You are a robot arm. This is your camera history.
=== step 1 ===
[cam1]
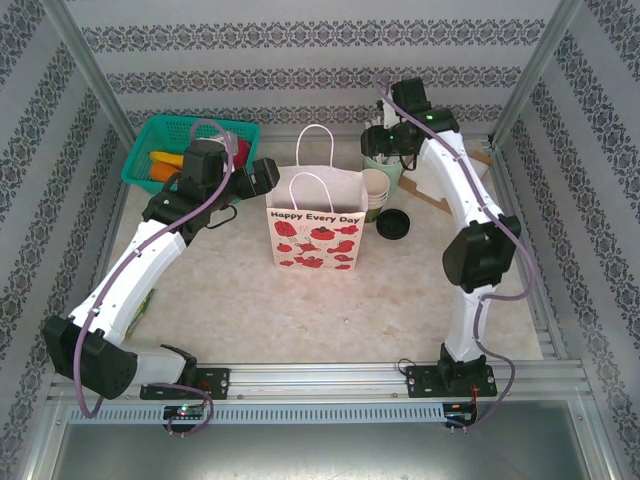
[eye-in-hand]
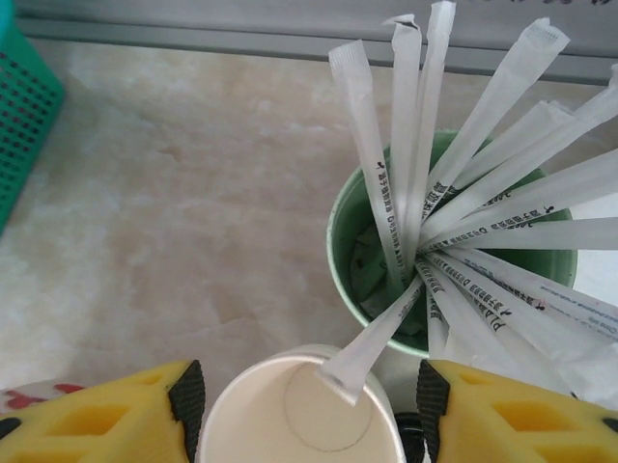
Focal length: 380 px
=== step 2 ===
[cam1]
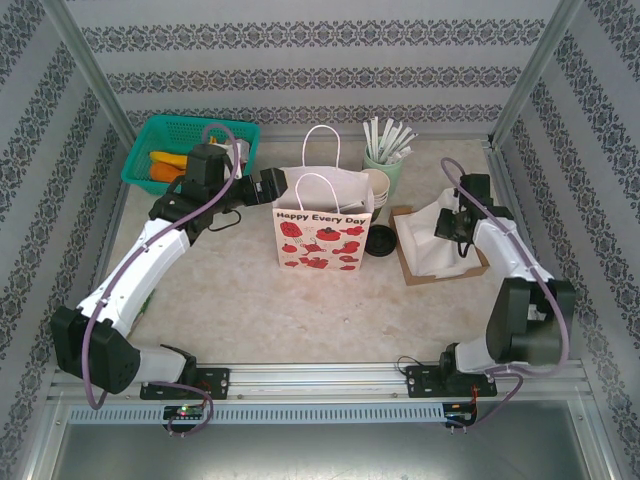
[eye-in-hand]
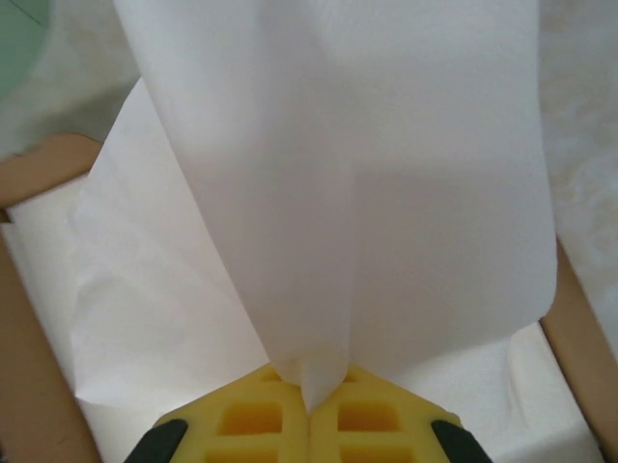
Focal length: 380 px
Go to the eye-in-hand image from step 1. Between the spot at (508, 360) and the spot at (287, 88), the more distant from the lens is the spot at (287, 88).
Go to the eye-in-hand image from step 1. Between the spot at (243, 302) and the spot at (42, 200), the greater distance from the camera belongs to the spot at (42, 200).
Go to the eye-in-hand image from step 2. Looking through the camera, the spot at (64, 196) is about 178 mm away.
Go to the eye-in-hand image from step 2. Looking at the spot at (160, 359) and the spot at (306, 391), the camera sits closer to the spot at (306, 391).
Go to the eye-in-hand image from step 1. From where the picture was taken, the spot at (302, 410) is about 262 mm away.
